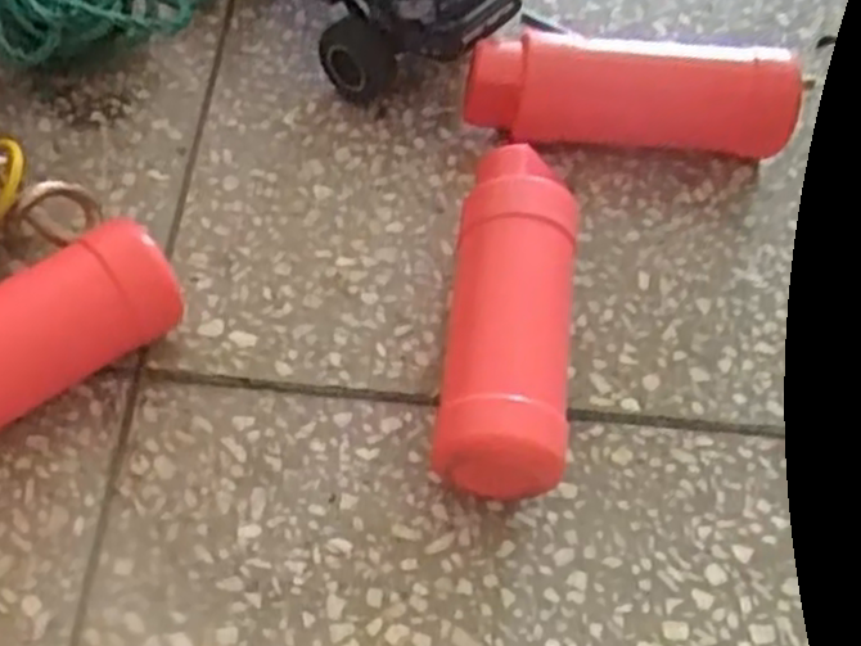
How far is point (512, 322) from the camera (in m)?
0.429
